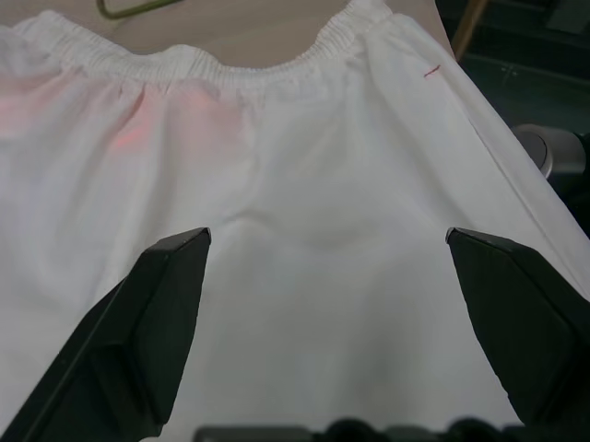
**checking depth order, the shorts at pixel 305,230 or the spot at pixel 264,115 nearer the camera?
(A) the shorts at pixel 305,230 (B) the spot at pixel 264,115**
A

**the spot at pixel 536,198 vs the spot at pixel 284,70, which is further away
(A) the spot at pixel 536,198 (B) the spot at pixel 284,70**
B

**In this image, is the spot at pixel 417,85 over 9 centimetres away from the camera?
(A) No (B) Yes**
B

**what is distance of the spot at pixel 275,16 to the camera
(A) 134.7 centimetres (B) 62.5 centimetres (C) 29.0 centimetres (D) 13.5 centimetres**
C

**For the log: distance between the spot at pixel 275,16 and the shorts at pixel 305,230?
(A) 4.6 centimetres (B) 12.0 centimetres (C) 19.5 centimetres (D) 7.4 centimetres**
C

